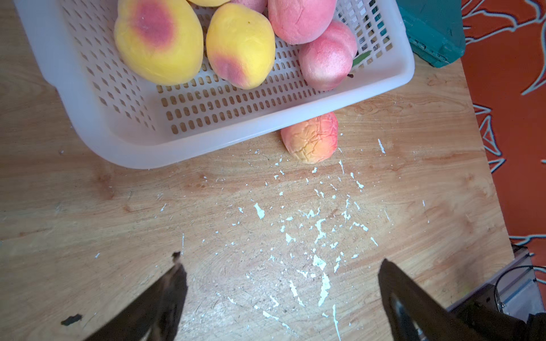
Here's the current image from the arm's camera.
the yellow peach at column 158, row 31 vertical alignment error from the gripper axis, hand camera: 11.0 cm up
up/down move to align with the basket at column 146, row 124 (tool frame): 3.8 cm up
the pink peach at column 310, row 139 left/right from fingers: 4.1 cm to the right
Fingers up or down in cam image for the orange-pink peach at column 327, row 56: up
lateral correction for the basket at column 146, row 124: 12.4 cm to the left
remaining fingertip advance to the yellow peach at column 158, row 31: 13.0 cm
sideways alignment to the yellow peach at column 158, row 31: 10.0 cm to the left
